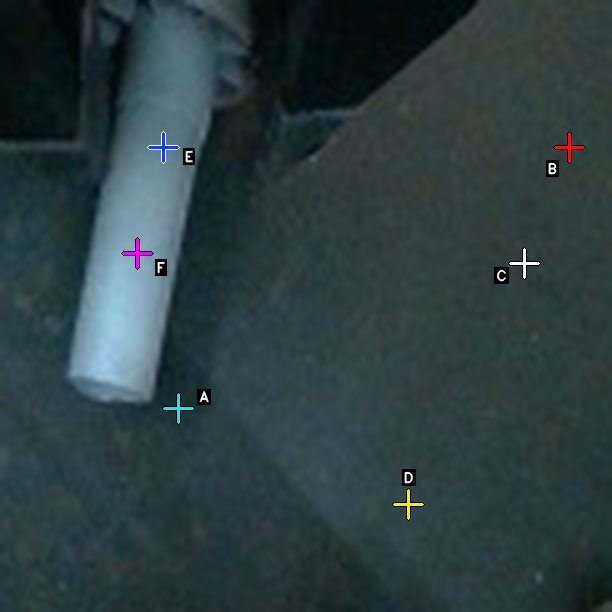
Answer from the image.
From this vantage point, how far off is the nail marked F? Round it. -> It's 5 in away.
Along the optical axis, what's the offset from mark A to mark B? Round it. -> By about 1 in.
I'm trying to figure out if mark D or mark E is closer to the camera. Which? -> Mark E is closer to the camera.
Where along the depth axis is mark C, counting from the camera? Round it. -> That's 7 in.
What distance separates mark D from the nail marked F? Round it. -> Close to 3 in.
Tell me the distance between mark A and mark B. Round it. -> Approximately 4 in.
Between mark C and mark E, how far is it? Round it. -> Around 3 in.
